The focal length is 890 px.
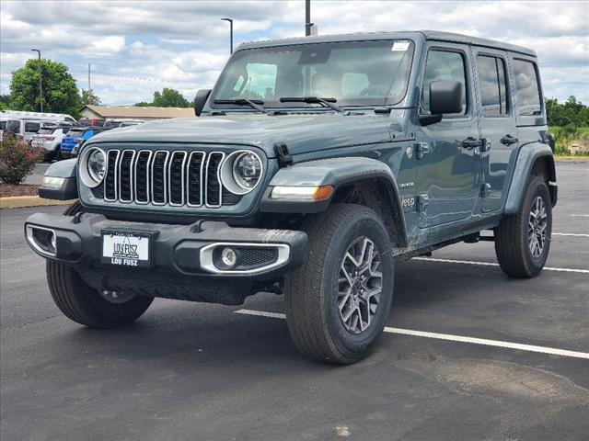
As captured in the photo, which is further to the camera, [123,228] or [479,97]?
[479,97]

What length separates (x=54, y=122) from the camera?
39781 mm

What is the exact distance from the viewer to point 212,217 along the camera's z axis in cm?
499

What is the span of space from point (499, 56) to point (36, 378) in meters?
4.79

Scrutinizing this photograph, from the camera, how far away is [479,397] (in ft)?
15.2

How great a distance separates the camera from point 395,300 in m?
7.20

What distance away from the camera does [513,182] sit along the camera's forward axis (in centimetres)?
759

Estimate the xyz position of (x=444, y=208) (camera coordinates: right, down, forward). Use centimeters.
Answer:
(110, -9, 655)

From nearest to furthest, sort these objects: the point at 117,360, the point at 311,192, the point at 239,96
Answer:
the point at 311,192
the point at 117,360
the point at 239,96

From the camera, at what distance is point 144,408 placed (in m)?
4.59

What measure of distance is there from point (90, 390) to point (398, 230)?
2.24 metres

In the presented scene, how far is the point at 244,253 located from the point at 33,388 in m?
1.44

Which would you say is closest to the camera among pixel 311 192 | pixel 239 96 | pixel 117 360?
pixel 311 192

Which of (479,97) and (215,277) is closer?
(215,277)

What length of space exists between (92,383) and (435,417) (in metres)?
1.99

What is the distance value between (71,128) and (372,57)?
2900cm

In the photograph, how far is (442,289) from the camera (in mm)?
7723

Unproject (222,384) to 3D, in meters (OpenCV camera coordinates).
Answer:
(-0.40, 0.92, 4.97)

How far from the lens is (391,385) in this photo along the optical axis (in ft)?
16.0

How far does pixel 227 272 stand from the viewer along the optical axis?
189 inches

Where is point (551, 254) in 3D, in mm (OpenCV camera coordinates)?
(2834, 380, 9781)

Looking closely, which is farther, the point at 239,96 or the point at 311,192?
the point at 239,96

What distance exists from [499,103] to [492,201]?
891mm
